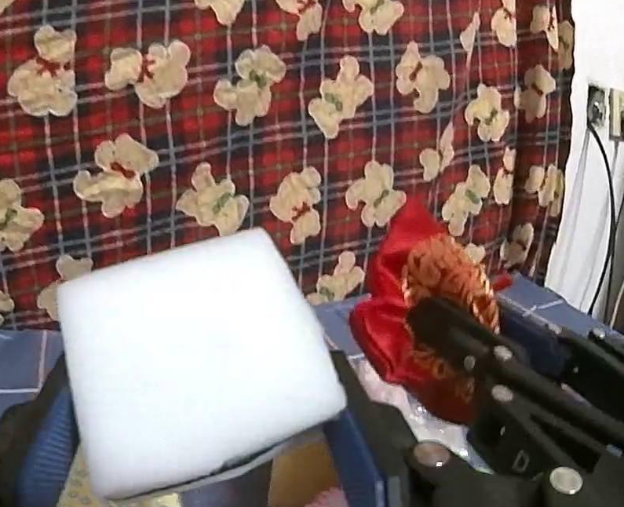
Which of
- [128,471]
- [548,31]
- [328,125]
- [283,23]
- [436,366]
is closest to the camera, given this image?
[128,471]

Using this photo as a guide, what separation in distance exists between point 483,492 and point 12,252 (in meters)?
0.41

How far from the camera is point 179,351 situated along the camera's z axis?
0.10m

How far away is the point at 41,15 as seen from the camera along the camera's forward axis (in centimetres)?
29.8

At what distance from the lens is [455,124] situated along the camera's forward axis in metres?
0.55

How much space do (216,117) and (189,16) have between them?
0.310 ft

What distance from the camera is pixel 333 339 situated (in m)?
0.46

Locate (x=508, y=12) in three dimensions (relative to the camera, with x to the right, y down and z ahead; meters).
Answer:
(0.277, -0.307, 0.543)

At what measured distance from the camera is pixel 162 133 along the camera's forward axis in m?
0.39

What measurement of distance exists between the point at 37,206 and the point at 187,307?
32.7 centimetres

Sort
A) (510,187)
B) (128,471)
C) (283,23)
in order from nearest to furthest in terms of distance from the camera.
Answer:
(128,471) < (283,23) < (510,187)

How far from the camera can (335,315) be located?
509mm

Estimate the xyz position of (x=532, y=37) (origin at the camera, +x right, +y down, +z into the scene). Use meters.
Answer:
(0.314, -0.280, 0.556)

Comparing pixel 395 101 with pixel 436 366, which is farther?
pixel 395 101

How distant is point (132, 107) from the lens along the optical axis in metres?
0.37

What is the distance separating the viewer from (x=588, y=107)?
694 mm

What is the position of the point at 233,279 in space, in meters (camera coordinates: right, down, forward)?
(-0.018, 0.006, 0.111)

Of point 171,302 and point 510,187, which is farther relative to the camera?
point 510,187

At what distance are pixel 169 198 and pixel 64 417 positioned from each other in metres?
0.35

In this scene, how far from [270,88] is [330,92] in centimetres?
6.8

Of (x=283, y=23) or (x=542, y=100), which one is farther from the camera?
(x=542, y=100)

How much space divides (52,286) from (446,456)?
0.41m

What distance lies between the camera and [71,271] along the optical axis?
396mm
